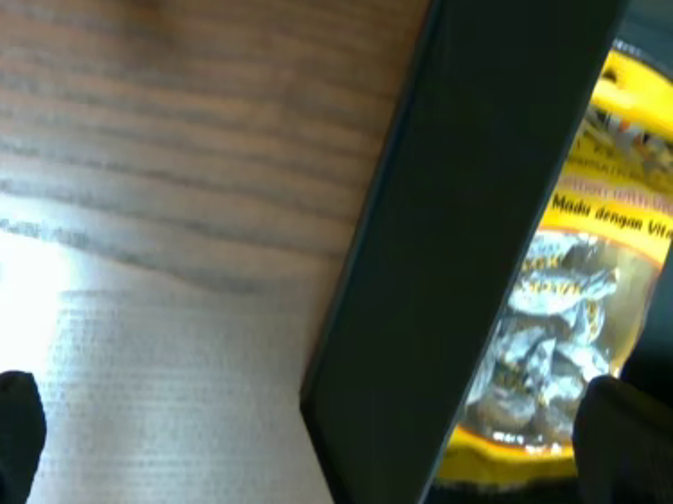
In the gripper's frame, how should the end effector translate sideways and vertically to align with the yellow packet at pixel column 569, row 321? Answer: Right by 3.6 inches, down by 2.1 inches
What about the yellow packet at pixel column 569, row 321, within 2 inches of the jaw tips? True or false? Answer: False
